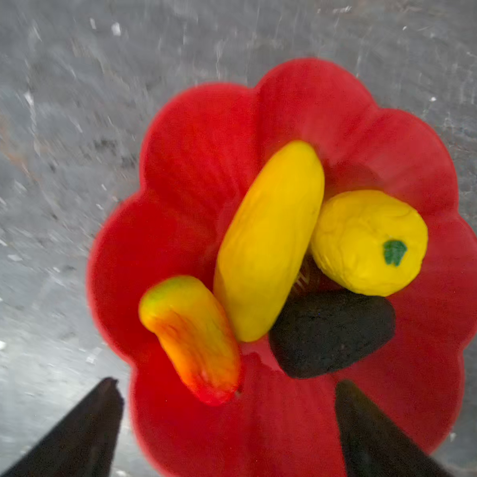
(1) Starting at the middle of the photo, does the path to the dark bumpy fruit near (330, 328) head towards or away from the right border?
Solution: Towards.
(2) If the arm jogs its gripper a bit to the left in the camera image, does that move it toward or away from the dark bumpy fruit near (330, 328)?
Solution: Away from.
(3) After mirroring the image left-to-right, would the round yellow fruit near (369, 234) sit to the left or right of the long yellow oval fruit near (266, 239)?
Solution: Left.
